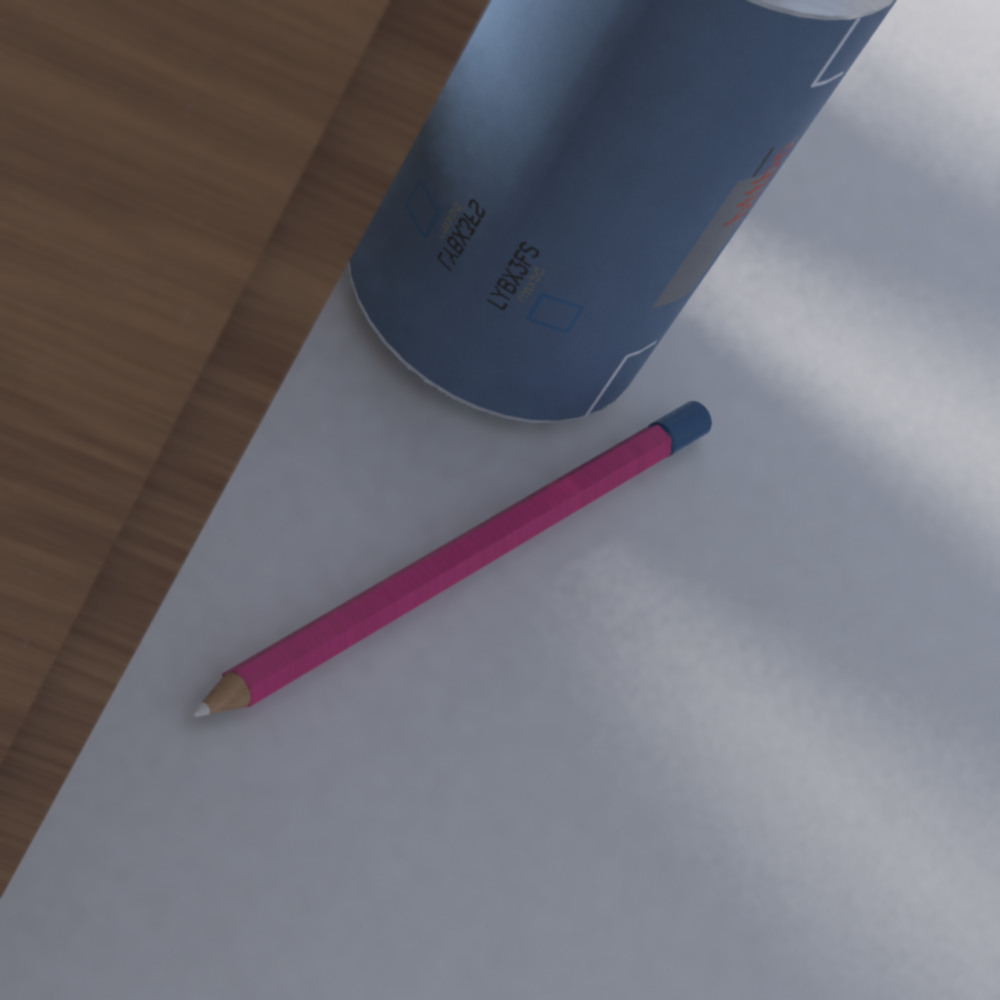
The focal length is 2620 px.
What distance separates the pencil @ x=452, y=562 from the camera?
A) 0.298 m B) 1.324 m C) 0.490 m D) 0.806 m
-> C) 0.490 m
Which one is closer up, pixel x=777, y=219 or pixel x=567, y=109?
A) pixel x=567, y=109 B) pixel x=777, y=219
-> A) pixel x=567, y=109
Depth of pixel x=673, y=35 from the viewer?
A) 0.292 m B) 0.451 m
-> B) 0.451 m
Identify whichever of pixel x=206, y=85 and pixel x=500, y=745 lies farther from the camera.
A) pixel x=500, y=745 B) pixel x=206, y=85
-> A) pixel x=500, y=745
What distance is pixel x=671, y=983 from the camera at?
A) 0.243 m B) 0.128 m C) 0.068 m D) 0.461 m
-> D) 0.461 m
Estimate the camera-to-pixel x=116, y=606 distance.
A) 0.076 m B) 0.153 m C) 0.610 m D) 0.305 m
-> D) 0.305 m
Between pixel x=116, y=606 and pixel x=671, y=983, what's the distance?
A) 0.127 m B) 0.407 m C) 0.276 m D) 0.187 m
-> D) 0.187 m
